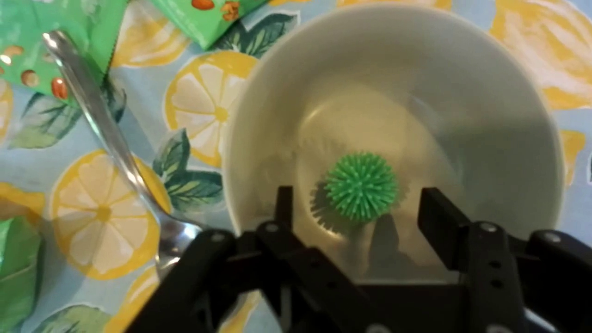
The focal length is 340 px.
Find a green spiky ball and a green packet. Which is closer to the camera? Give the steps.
Green spiky ball: pixel (362, 184), depth ≈ 17.9 cm
Green packet: pixel (204, 17), depth ≈ 20.9 cm
Comparison: 17.9 < 20.9
Closer to the camera: green spiky ball
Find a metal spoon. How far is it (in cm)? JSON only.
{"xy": [179, 230], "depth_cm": 19.7}
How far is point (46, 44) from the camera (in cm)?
21.5
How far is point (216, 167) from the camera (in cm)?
21.4
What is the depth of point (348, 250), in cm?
19.9
